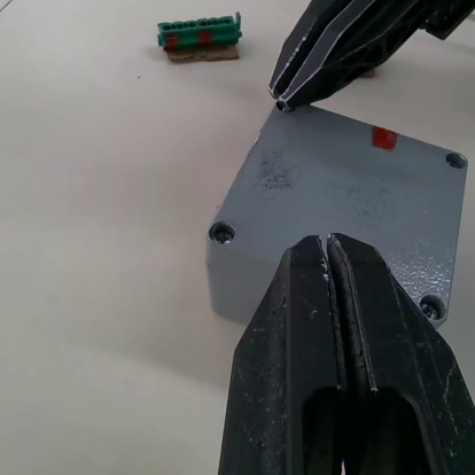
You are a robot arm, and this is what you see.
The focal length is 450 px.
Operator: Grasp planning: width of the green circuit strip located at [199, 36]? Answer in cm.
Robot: 1.5
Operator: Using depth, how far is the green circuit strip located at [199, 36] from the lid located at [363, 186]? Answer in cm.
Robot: 14.9
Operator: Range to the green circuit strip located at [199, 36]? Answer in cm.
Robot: 24.4
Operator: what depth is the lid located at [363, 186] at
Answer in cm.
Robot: 14.7
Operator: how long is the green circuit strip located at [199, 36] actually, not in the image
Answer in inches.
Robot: 1.8
